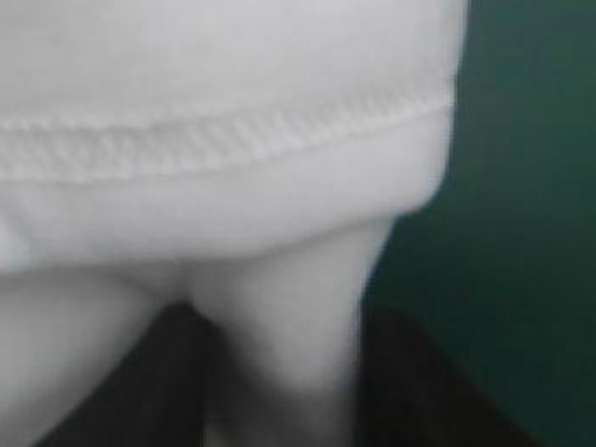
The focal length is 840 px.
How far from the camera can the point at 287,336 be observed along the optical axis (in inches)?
4.34

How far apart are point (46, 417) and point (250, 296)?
0.03 meters

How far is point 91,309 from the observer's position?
112 mm

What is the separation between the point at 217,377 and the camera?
122mm

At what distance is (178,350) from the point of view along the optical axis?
0.10 meters

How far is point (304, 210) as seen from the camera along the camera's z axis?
102mm

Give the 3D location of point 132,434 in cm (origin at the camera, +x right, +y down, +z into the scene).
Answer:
(-1.6, 2.1, 8.6)

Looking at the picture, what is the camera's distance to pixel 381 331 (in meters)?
0.11

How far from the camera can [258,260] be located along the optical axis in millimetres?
106

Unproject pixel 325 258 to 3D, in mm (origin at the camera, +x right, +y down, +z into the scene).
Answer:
(3, 4, 109)

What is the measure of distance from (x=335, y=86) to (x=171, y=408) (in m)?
0.04

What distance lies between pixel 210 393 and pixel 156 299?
0.02 meters

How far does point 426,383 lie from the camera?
98mm

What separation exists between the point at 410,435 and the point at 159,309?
4.0 centimetres
